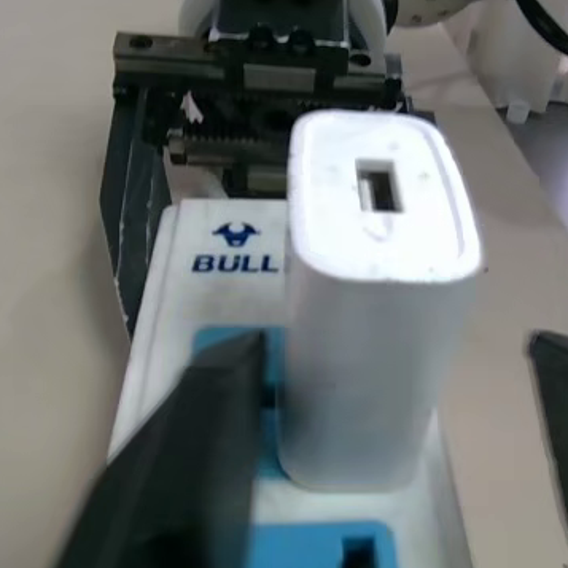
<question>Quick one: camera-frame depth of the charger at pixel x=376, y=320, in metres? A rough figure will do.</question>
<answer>About 0.08m from the camera.</answer>
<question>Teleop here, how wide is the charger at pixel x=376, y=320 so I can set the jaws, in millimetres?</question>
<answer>24mm, roughly.</answer>
